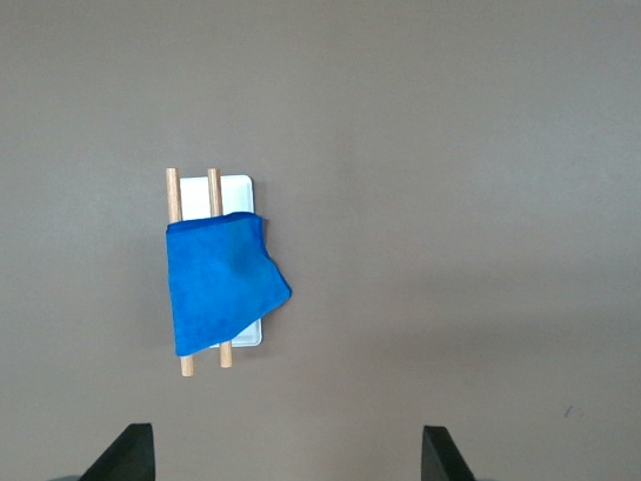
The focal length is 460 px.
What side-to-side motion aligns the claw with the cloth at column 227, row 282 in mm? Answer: 95 mm left
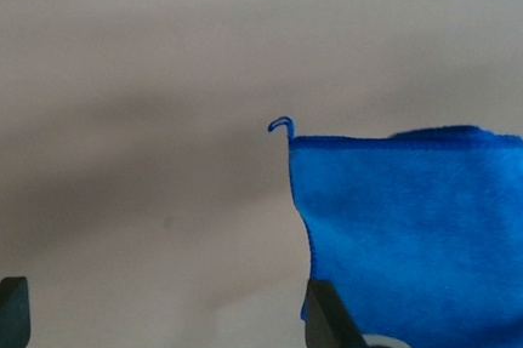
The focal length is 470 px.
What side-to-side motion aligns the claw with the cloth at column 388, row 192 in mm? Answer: 138 mm right
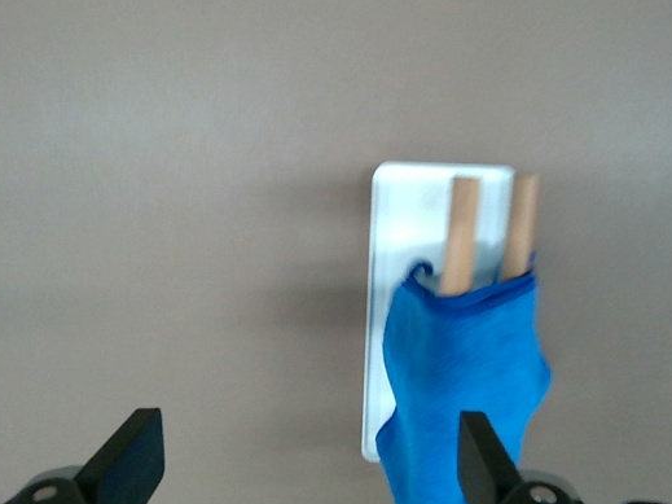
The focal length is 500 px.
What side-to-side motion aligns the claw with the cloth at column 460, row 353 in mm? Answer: 73 mm right
